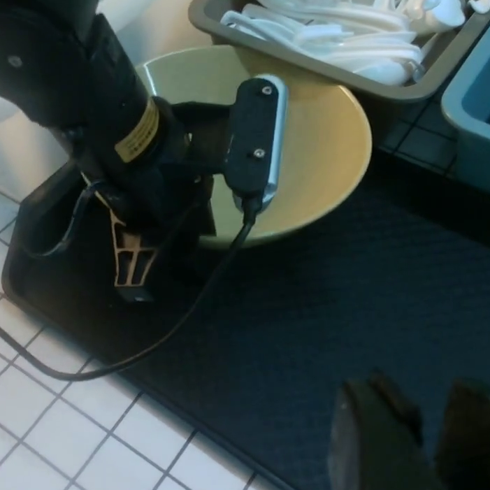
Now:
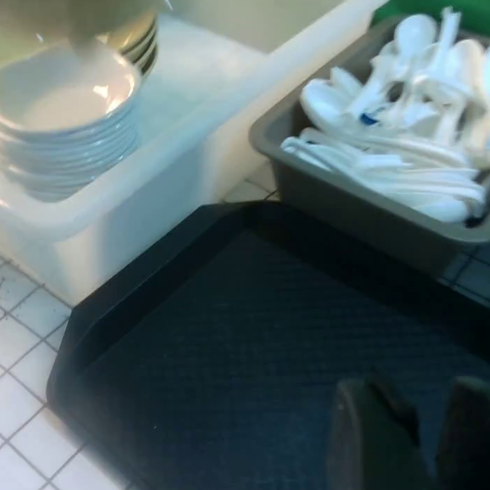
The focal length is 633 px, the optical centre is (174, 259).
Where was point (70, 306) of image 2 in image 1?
[18, 202]
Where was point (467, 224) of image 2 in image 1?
[405, 85]
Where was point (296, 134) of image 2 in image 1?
[237, 9]
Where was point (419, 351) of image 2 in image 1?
[364, 217]
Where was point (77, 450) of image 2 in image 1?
[36, 333]
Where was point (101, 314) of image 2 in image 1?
[50, 204]
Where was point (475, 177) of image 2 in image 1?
[413, 40]
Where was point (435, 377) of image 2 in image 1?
[380, 239]
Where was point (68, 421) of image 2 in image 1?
[25, 307]
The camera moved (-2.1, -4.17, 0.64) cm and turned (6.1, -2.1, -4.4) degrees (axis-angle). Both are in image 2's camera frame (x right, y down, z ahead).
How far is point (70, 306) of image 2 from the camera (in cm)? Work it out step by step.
Match in image 1: (18, 202)
Lens distortion: small
Without the rotation = (18, 202) rotated by (-6.1, 2.1, 4.4) degrees = (45, 259)
Disparity in y = 259 − 306 = -47 px
Pixels from centre = 259 − 259 = 0 px
Depth = (focal length × move down − pixels from centre × move ahead) / disparity = (633 × (-4.17) − 0 × 0.64) / (-47) = (-2639.61 − 0) / (-47) = -2639.61 / (-47) = 56.2 cm
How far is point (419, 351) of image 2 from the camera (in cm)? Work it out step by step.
Match in image 1: (364, 217)
Lens distortion: small
Without the rotation = (364, 217) rotated by (-6.1, 2.1, 4.4) degrees = (390, 300)
Disparity in y = 300 − 351 = -51 px
Pixels from centre = 300 − 259 = 41 px
Depth = (focal length × move down − pixels from centre × move ahead) / disparity = (633 × (-4.17) − 41 × 0.64) / (-51) = (-2639.61 − 26.24) / (-51) = -2665.85 / (-51) = 52.3 cm
